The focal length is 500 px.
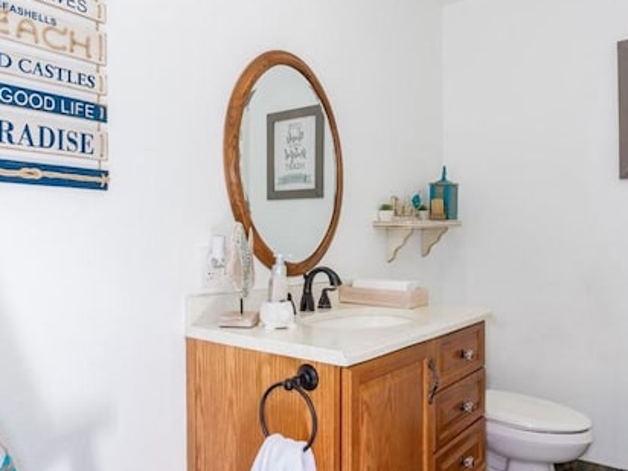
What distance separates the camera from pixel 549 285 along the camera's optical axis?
261 cm

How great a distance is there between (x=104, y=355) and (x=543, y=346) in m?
2.22

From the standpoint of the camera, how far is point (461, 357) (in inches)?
68.3

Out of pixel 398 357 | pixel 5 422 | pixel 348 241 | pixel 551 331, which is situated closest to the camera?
pixel 5 422

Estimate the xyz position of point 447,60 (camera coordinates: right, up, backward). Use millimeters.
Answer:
(783, 1030, -2960)

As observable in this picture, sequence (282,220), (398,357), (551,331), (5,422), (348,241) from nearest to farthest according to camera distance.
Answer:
(5,422)
(398,357)
(282,220)
(348,241)
(551,331)

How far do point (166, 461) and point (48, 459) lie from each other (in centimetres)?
36

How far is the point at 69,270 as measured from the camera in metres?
1.20

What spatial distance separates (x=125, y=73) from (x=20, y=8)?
0.28 meters

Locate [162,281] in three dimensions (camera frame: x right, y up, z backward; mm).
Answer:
(-437, -132, -1416)

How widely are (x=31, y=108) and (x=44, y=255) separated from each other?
1.11ft

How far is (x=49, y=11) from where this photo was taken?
117 cm

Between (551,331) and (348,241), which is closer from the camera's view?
(348,241)

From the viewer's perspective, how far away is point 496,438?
7.06 feet

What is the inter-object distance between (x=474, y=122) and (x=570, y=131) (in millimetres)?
503

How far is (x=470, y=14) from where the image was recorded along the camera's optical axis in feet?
9.44

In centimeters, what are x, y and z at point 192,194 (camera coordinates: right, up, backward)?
(-37, 13, -151)

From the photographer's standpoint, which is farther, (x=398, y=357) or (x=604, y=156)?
(x=604, y=156)

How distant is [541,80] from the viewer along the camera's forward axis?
8.72 ft

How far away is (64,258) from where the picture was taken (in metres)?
1.20

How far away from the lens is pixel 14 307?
110cm

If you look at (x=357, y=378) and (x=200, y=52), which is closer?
(x=357, y=378)

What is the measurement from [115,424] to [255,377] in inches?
15.4
